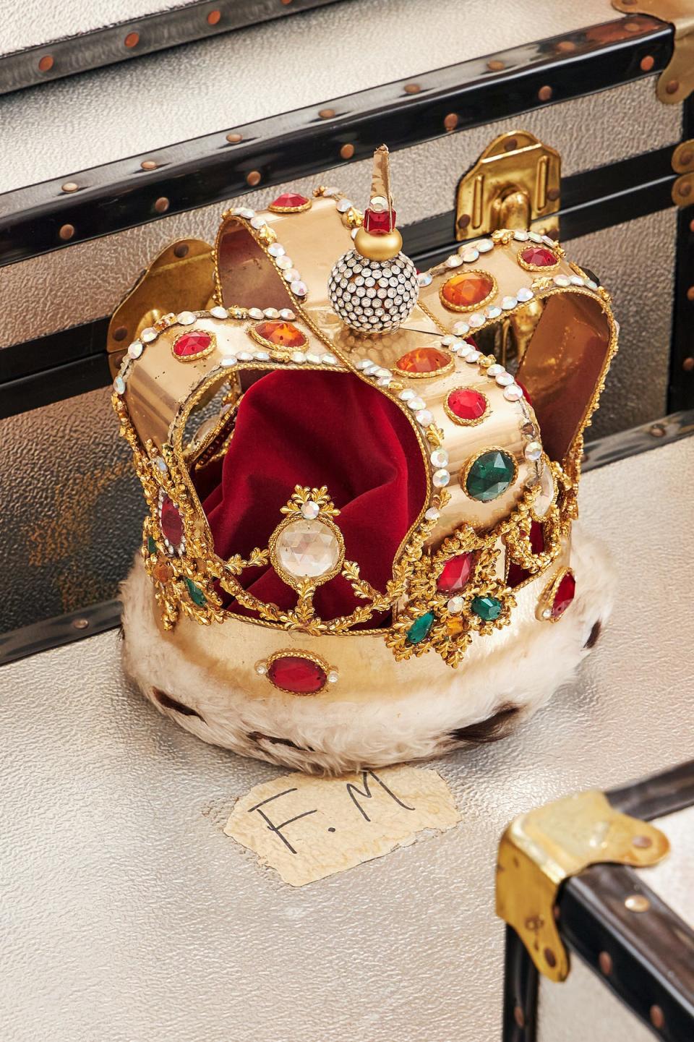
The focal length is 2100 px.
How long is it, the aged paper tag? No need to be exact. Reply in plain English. My estimate is 108 mm.
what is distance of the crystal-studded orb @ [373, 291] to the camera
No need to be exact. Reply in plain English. Around 925 mm.
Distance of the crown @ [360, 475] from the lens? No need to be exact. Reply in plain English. The depth is 1001 mm.
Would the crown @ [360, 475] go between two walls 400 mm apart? yes
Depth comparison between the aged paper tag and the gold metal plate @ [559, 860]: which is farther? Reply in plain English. Farther: the aged paper tag
